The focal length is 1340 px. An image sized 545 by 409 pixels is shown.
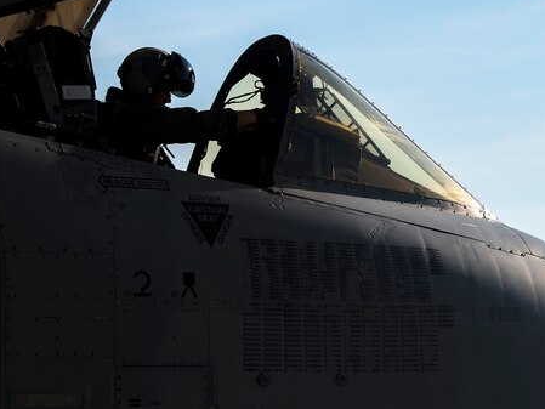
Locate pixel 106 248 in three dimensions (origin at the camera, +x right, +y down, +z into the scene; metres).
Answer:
(-1.10, 0.29, 8.97)

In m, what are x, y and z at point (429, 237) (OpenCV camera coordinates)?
(1.19, 0.25, 10.15)

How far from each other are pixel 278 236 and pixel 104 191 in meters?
1.28

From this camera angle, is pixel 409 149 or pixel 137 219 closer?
pixel 137 219

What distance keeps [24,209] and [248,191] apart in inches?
66.7

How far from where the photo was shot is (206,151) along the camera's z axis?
1115 centimetres

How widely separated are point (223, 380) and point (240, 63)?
315cm

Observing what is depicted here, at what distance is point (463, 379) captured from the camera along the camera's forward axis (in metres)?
9.76

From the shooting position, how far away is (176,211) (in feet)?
30.5

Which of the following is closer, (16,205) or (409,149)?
(16,205)

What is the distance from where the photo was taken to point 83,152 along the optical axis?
9308mm

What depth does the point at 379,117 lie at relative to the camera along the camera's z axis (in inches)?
439

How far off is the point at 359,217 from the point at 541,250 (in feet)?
5.69

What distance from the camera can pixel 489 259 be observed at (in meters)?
10.3

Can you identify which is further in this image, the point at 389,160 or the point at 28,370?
the point at 389,160

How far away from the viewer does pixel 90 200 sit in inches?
357

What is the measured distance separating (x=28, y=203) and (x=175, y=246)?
3.40 ft

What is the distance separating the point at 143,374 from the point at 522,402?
289cm

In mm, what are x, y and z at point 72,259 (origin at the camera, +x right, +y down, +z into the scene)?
(-1310, 357, 8866)

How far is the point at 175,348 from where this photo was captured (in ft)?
29.7

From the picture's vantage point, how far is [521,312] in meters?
10.1
